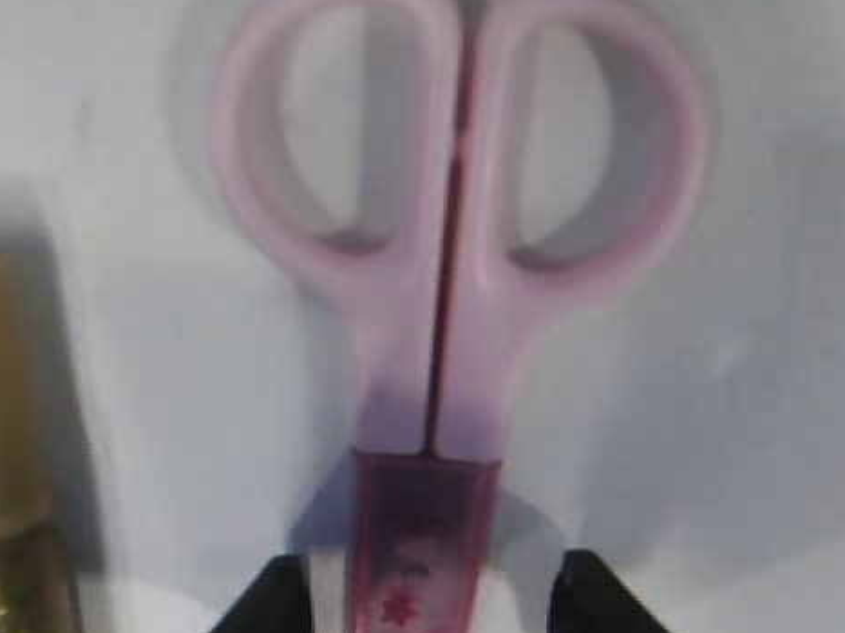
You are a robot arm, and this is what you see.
For alignment with the pink scissors at (438, 355), how should the TCP move across and up or down in its own frame, in m? Leave out the unit. Positive means right and up.
(+0.00, +0.03)

